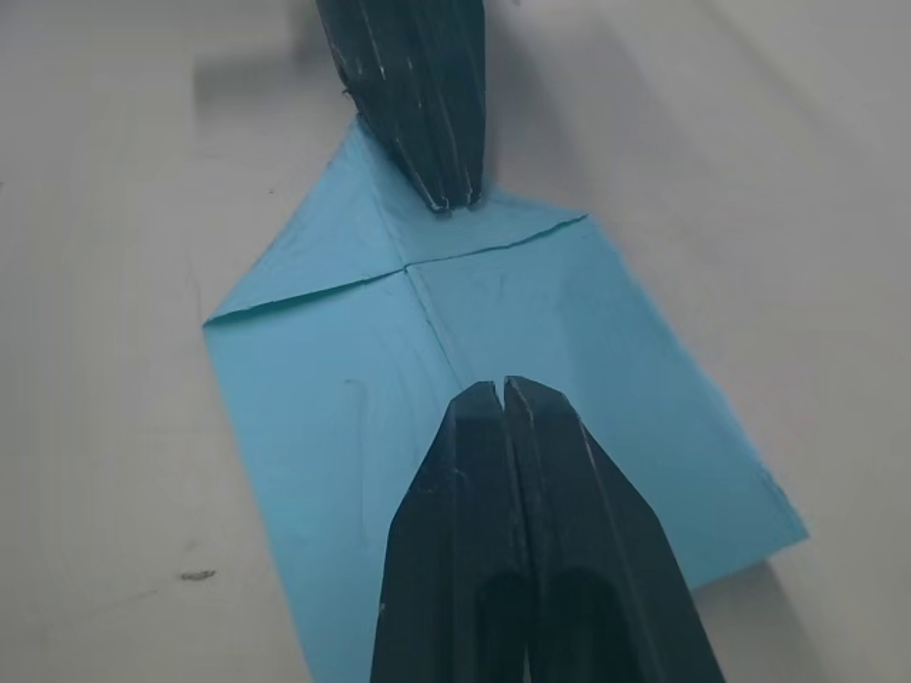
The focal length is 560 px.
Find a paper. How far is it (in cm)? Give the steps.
Position in the image: (385, 305)
Edge pixels: (240, 445), (656, 313)
Span in the image = √((656 − 240)² + (445 − 313)²) = 436 px
Physical span ≈ 8.8 cm
Distance from the camera = focal length × physical span / span in the image = 560 × 8.8 / 436 = 11.3 cm
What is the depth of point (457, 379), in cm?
10.6
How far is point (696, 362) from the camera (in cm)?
11.5
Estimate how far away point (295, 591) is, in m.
0.087
